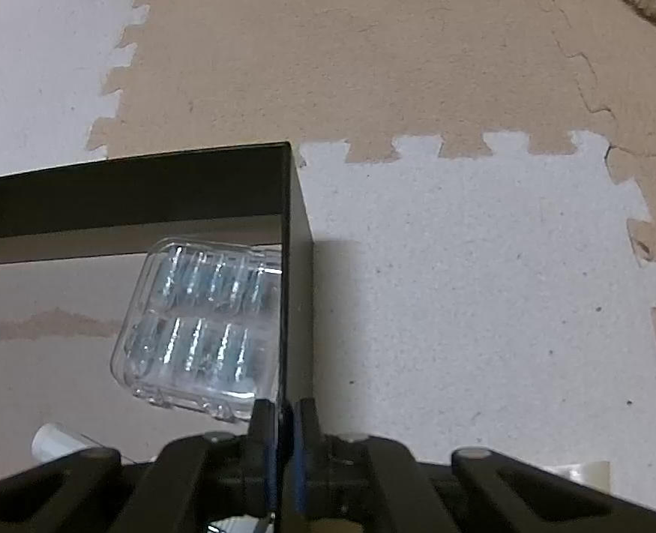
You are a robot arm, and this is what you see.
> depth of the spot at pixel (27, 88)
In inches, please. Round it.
13
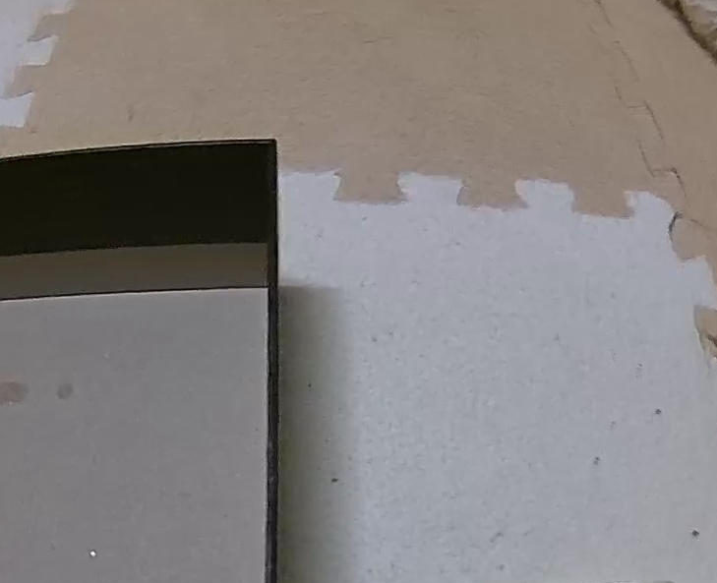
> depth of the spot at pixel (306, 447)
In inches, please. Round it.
9
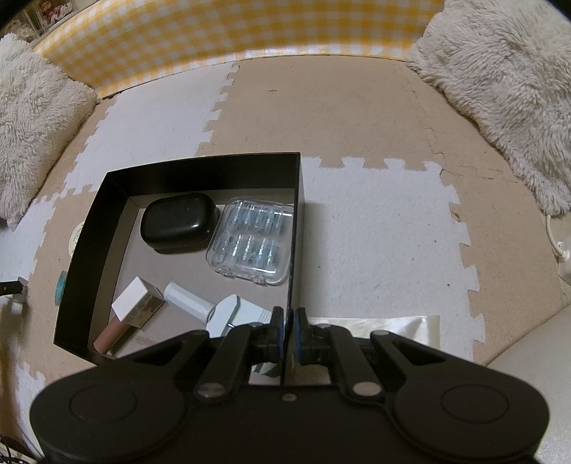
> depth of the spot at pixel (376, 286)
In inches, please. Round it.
8
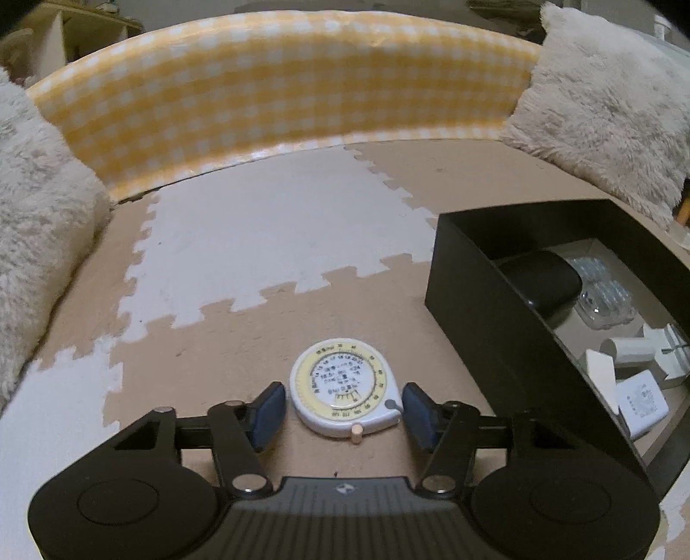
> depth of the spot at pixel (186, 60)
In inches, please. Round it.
10
